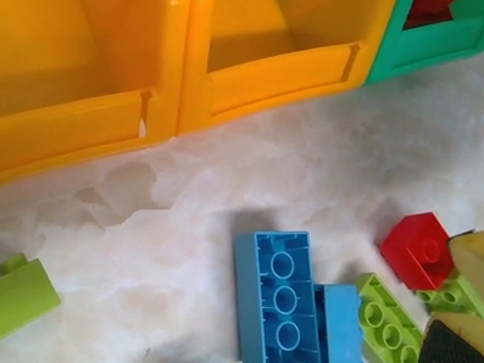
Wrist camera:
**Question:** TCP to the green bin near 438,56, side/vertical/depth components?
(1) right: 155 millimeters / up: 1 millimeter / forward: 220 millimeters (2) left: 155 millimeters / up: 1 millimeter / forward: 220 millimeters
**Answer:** 1

